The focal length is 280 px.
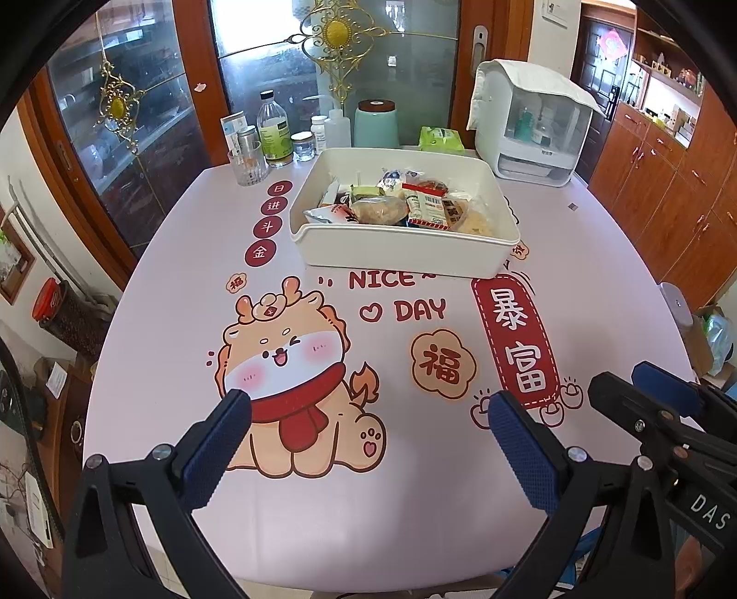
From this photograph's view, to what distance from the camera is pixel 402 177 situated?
0.462 m

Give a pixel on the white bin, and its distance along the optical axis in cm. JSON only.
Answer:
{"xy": [401, 254], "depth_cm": 37.0}

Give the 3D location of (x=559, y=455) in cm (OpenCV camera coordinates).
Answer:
(5.8, 4.3, 6.3)

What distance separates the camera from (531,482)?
67mm

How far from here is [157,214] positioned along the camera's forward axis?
1250 mm

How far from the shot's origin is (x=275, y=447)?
0.898ft

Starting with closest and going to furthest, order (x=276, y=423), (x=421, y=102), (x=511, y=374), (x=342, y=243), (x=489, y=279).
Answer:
(x=276, y=423)
(x=511, y=374)
(x=342, y=243)
(x=489, y=279)
(x=421, y=102)

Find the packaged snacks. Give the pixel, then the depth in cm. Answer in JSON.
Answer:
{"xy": [401, 206], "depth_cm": 40.7}

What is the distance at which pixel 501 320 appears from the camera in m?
0.356

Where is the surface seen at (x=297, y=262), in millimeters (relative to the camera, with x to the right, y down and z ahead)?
(-105, -76, 421)

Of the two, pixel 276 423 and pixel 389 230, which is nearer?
pixel 276 423

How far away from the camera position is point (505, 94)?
400 millimetres

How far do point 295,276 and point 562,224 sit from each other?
550mm

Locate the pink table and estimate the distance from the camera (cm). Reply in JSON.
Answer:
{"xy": [415, 530], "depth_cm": 22.2}

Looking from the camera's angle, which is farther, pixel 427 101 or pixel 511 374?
pixel 427 101

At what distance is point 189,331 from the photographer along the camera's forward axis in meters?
0.358

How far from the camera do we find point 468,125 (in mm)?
563

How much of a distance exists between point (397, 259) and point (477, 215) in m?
0.142

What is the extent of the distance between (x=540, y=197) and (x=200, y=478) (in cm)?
73.0

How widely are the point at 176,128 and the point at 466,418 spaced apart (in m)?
2.176
